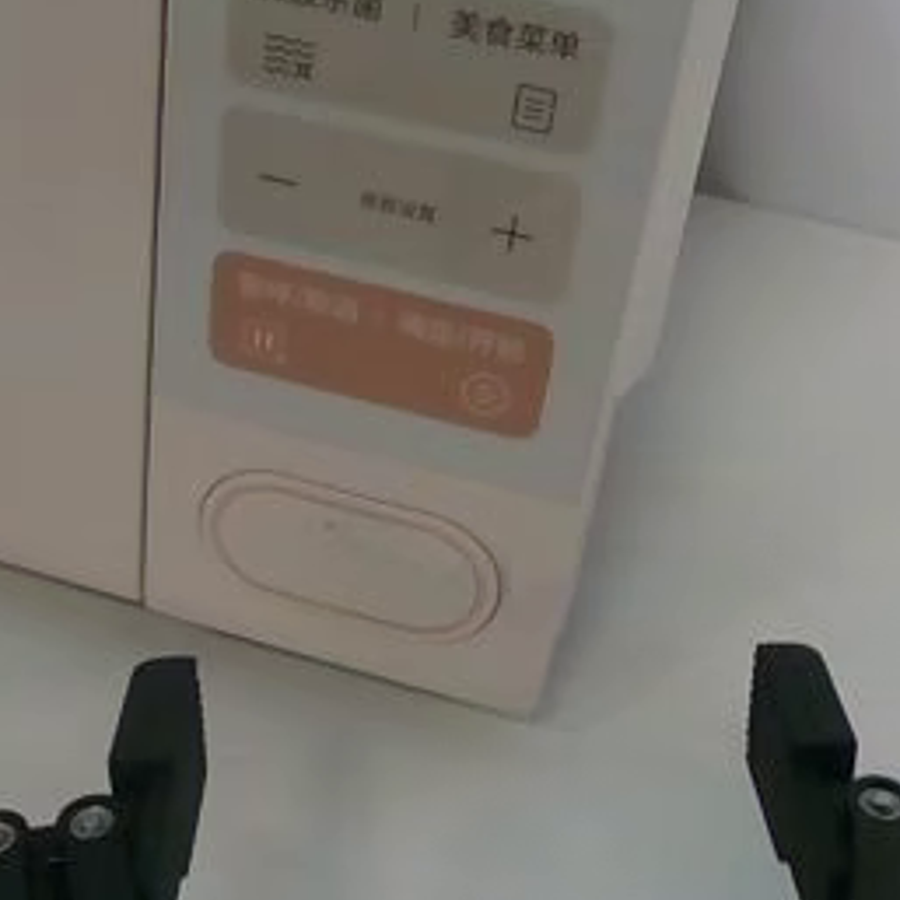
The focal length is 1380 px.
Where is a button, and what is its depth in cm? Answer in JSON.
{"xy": [348, 555], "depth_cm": 25.5}
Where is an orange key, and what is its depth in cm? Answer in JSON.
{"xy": [379, 355], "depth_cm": 23.4}
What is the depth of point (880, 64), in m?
0.495
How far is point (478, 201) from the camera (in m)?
0.217
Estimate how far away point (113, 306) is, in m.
0.245
